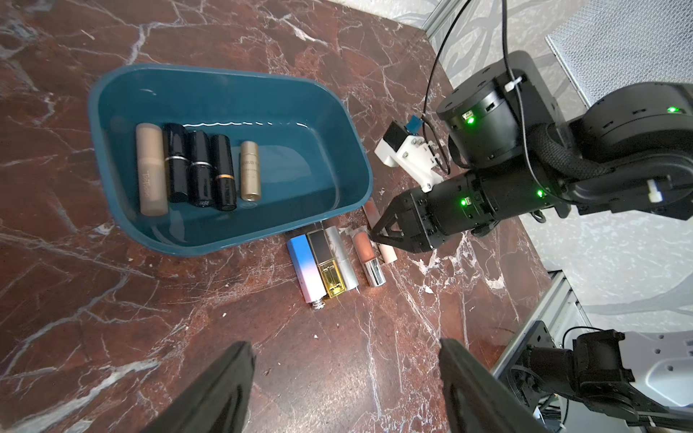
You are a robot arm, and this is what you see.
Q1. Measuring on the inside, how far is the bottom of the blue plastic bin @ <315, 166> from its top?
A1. 0.063 metres

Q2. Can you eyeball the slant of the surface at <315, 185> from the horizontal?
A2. 1 degree

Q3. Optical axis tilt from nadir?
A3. 37 degrees

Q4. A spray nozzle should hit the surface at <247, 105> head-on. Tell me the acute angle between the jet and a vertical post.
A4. 82 degrees

